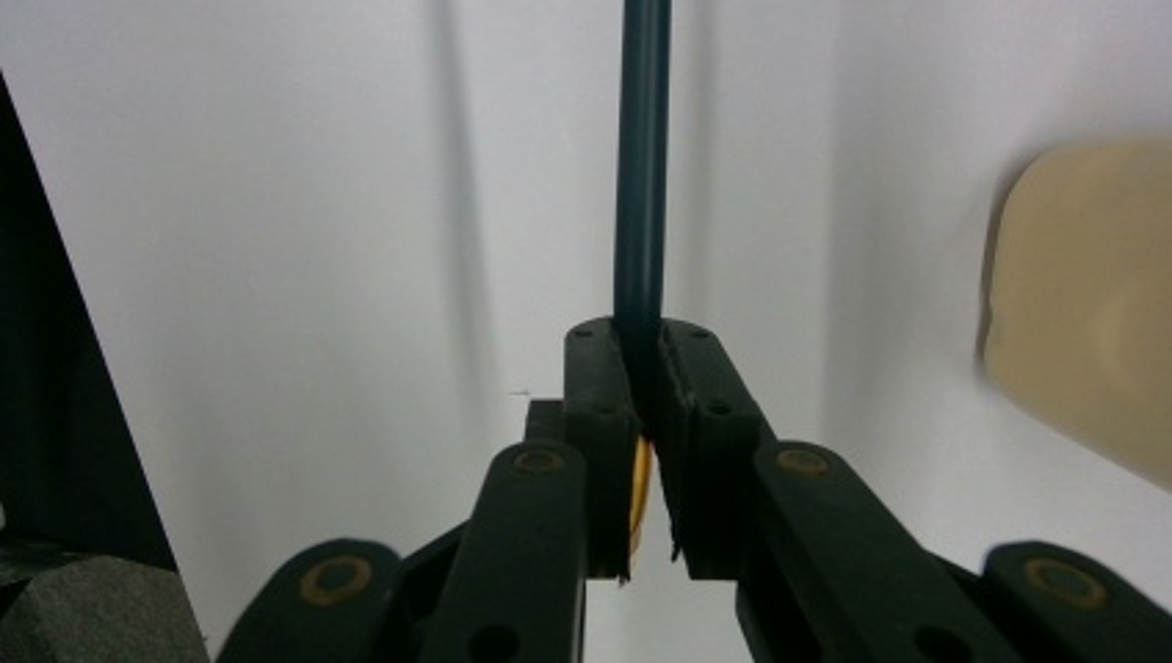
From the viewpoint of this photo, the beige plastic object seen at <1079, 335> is 0.16 m away.
